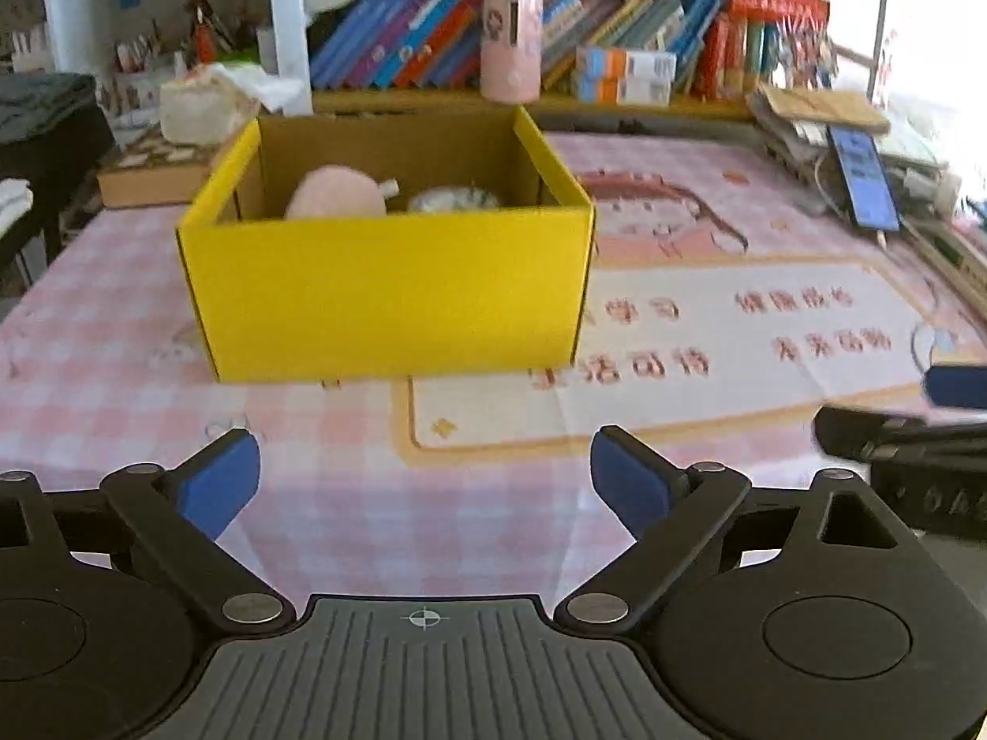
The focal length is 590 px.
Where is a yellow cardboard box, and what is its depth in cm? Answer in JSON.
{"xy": [386, 294], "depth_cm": 33.8}
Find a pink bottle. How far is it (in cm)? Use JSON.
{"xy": [510, 46], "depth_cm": 73.0}
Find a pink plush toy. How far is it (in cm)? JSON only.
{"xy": [335, 193], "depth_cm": 46.1}
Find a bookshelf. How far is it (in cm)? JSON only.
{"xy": [584, 10], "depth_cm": 78.2}
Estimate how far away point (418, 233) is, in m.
0.317
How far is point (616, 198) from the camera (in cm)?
61.0
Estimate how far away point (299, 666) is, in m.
0.051
